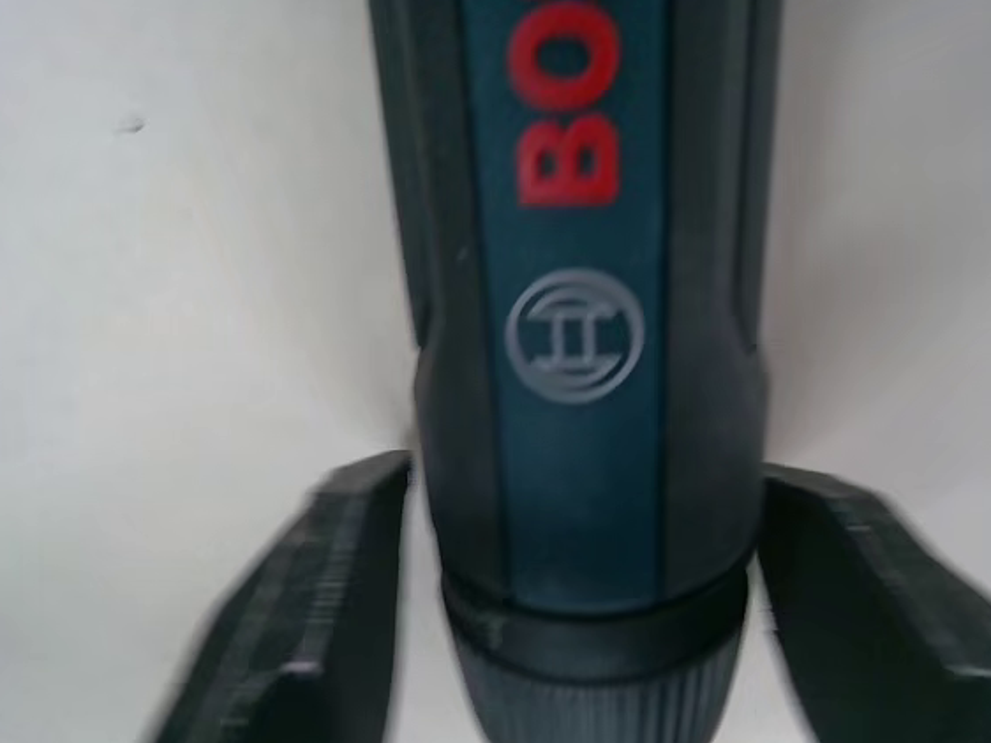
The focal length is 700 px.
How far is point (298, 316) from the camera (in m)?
0.087
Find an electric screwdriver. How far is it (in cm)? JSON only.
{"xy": [579, 122], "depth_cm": 5.6}
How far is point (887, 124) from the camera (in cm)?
7.3
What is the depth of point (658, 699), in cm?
7.8
